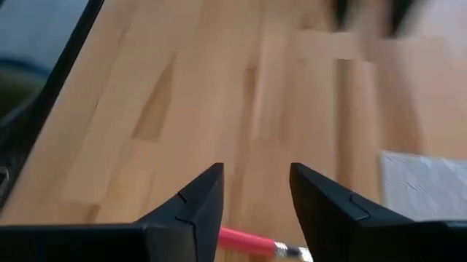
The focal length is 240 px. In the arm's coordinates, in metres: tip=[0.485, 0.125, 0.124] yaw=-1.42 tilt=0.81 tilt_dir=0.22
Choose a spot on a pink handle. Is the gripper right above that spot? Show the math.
Pink handle: at (244, 239)
Spot straight below the gripper: (258, 208)
Offset right in the picture ≈ -0.013 m
Offset up in the picture ≈ -0.026 m
Picture right, in the arm's axes = (cos(yaw), sin(yaw)) = (cos(-1.42), sin(-1.42)) = (0.150, -0.989)
Picture up, in the arm's axes = (-sin(yaw), cos(yaw)) = (0.989, 0.150)
Move = offset right · picture right + offset up · picture up = -0.013 · (0.150, -0.989) + (-0.026) · (0.989, 0.150) = (-0.028, 0.009) m
Goal = tip + move = (0.485, 0.125) + (-0.028, 0.009) = (0.457, 0.134) m
Distance to move = √((-0.028)² + 0.009²) = 0.029 m
Lined up (within 0.02 m)? 0.029 ≥ 0.02, so no
